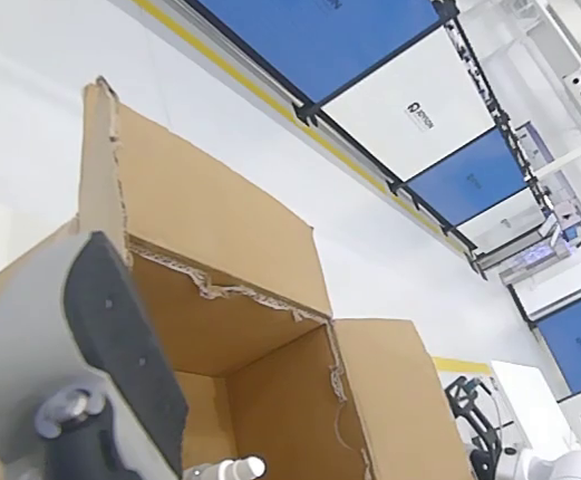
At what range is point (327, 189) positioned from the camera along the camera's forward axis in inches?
123.80

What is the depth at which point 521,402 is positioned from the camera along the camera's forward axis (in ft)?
5.47

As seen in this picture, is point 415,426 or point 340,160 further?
point 340,160

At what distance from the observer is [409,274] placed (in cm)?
366.2

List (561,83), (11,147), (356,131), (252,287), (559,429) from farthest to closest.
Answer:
(561,83)
(356,131)
(559,429)
(11,147)
(252,287)

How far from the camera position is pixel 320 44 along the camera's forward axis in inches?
115.43

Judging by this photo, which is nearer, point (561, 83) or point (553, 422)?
point (553, 422)

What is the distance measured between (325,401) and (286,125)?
8.746 ft

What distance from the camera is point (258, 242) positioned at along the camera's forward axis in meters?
0.54

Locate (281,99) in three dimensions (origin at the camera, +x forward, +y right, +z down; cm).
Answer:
(317.8, -4.7, -82.3)

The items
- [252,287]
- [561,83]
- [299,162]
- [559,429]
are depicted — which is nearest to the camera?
[252,287]

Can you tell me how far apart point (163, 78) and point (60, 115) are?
0.66 metres

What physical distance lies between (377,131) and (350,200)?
0.60 m

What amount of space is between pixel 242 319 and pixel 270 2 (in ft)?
8.03

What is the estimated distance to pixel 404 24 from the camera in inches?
116.09

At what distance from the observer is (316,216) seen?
2.84 metres

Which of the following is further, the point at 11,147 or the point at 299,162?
the point at 299,162

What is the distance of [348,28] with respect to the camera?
2.89 m

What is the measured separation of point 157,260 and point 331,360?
0.708 feet

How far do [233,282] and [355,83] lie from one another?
295.6 cm

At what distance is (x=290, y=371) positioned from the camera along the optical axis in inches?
22.27

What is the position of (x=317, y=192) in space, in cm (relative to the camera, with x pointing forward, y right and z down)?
(298.4, 15.4, -26.4)

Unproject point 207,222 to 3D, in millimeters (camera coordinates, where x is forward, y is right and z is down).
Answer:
(487, -71, -15)
